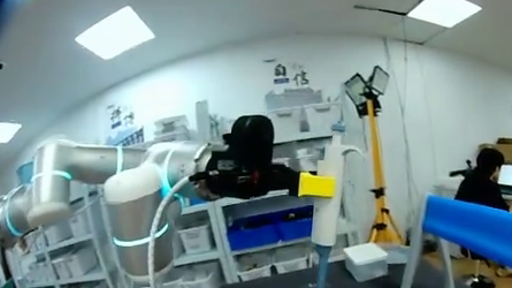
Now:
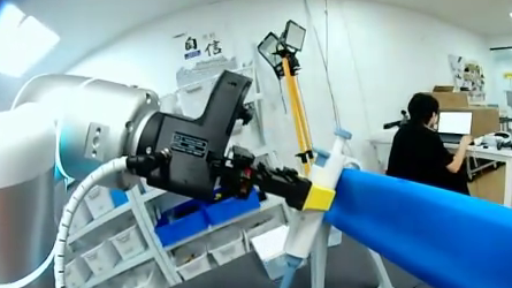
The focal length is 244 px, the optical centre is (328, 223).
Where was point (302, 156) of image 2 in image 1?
[376, 191]
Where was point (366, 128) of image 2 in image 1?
[433, 172]
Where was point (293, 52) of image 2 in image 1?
[377, 95]
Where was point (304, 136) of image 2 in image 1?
[379, 174]
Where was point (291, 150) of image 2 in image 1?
[366, 184]
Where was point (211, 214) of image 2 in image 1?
[283, 230]
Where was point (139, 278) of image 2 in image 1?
[198, 274]
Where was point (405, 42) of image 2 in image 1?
[474, 92]
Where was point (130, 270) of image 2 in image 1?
[190, 264]
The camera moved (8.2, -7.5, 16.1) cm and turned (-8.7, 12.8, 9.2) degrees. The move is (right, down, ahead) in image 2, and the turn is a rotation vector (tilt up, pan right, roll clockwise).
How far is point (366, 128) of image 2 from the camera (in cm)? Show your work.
In image 1: (433, 172)
Lens distortion: too large to triangulate
Estimated depth ≈ 268.3 cm
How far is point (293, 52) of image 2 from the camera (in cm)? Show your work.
In image 1: (377, 95)
Lens distortion: too large to triangulate
Estimated depth ≈ 147.6 cm
